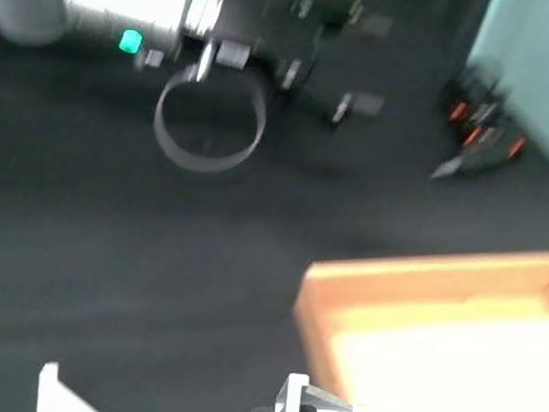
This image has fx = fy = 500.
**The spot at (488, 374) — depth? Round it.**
Roughly 33 centimetres.

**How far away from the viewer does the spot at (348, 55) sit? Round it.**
Roughly 60 centimetres.

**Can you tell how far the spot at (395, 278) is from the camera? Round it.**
Roughly 33 centimetres.

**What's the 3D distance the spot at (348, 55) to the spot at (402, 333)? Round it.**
Roughly 38 centimetres.

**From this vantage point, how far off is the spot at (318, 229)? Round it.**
Roughly 39 centimetres.

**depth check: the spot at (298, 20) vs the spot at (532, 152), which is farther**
The spot at (532, 152).

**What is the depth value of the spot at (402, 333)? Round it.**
Roughly 34 centimetres.

